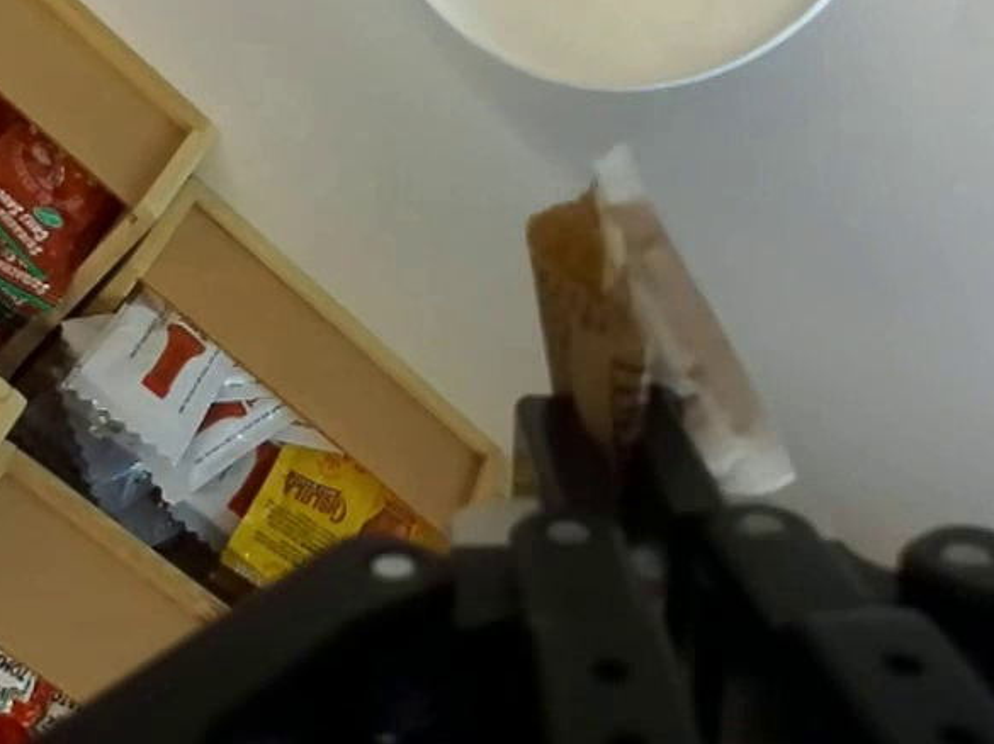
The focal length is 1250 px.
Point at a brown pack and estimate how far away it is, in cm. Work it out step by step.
Location: (592, 326)
Edge pixels: (555, 394), (713, 310)
Span in the image = √((713 − 555)² + (394 − 310)²) = 179 px
True span ≈ 2.3 cm
Distance = focal length × true span ÷ span in the image = 1250 × 2.3 ÷ 179 = 16.1 cm
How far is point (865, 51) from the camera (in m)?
0.34
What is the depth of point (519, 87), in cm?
37.7
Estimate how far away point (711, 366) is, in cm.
15.6
